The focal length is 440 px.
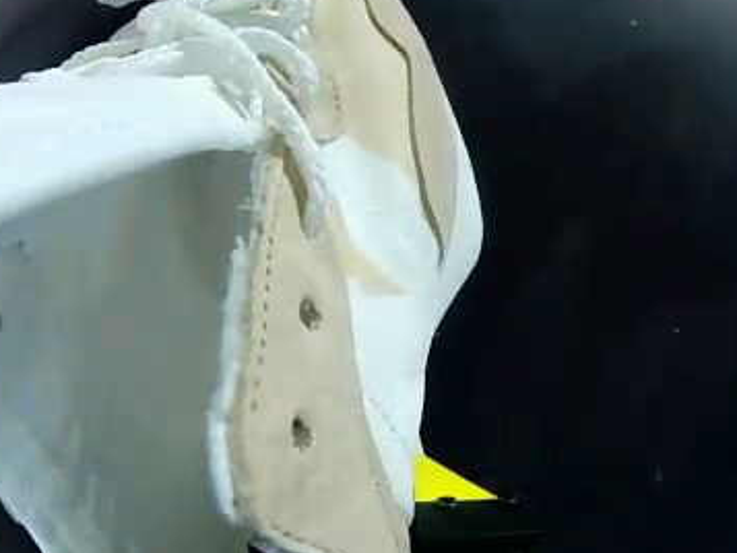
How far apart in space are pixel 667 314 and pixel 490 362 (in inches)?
3.83

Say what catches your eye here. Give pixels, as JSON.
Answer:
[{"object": "shoe", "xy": [263, 304]}, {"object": "loose laces", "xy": [190, 23]}]

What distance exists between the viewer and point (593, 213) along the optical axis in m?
0.194

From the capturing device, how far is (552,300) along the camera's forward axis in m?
0.190

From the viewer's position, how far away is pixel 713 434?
6.47 inches

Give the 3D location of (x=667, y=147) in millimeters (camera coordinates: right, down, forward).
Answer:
(166, -75, 195)

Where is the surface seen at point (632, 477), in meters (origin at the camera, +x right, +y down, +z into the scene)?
(0.129, 0.098, 0.168)

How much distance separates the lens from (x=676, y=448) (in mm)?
167

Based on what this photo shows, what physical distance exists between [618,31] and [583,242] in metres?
0.152

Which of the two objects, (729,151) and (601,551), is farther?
(729,151)

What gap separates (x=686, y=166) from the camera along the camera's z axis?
0.628ft

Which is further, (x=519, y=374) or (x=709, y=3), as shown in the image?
(x=709, y=3)

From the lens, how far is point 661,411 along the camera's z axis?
0.172 meters

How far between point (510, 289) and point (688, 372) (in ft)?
0.350

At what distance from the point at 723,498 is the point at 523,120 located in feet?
0.786

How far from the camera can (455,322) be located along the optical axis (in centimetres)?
19.4

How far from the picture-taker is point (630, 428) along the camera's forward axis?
17.3cm
